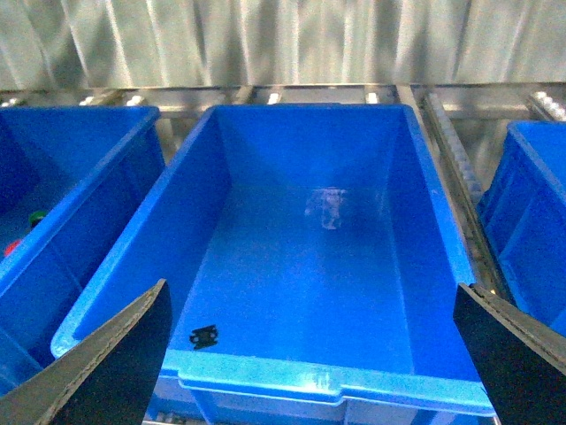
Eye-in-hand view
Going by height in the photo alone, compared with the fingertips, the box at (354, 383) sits lower.
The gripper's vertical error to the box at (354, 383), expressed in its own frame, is 15.0 centimeters down.
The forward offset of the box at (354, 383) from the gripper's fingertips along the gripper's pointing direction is 7.6 centimeters.
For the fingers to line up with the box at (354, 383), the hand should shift 4.1 centimeters right.
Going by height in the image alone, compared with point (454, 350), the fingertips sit higher.
